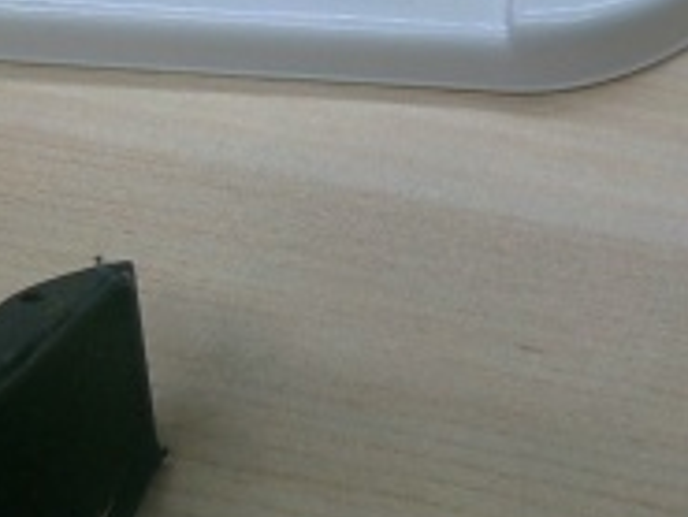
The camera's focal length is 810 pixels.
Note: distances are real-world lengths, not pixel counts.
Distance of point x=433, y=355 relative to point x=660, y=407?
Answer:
3 cm.
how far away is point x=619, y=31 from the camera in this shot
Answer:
11 cm.
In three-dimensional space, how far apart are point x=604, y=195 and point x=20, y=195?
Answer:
8 cm.
